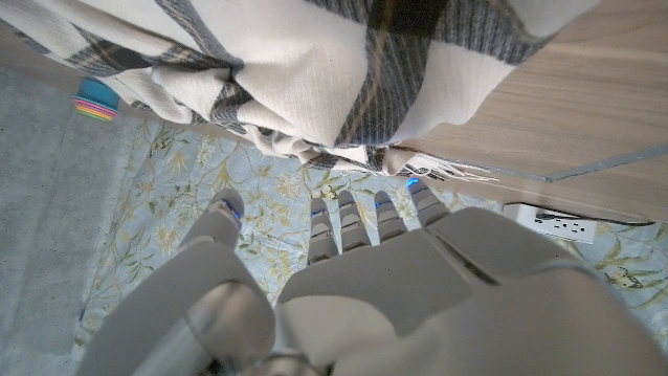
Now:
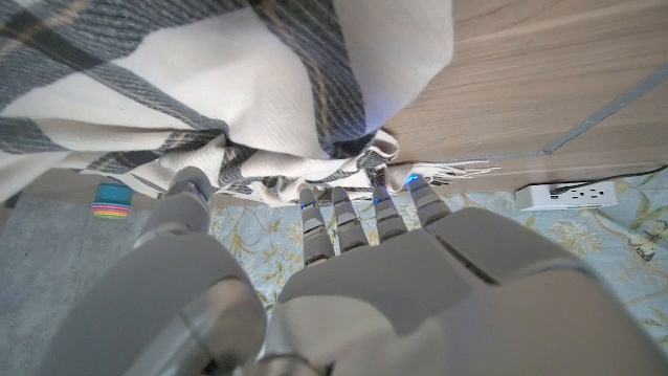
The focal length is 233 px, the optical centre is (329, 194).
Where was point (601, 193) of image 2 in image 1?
[582, 229]
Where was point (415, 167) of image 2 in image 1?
[416, 156]
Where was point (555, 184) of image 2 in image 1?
[543, 209]
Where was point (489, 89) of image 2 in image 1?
[516, 103]
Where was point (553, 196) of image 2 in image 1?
[537, 219]
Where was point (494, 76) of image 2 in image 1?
[527, 92]
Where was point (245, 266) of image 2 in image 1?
hidden
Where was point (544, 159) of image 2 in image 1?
[542, 185]
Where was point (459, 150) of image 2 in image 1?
[464, 152]
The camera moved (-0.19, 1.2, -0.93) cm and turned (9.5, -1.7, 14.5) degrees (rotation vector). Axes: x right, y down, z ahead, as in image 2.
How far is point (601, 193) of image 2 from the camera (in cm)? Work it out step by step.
Match in image 1: (582, 229)
Lens distortion: small
With the camera's turn undone = (582, 229) rotated by (-9.5, 1.7, -14.5) degrees = (608, 201)
Disparity in y = 201 - 193 = 8 px, too small to triangulate
Depth ≈ 46.5 cm
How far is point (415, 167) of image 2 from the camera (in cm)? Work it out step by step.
Match in image 1: (416, 156)
Lens distortion: small
With the camera's turn undone = (416, 156) rotated by (-9.5, 1.7, -14.5) degrees = (415, 173)
Disparity in y = 173 - 167 = 6 px, too small to triangulate
Depth ≈ 37.2 cm
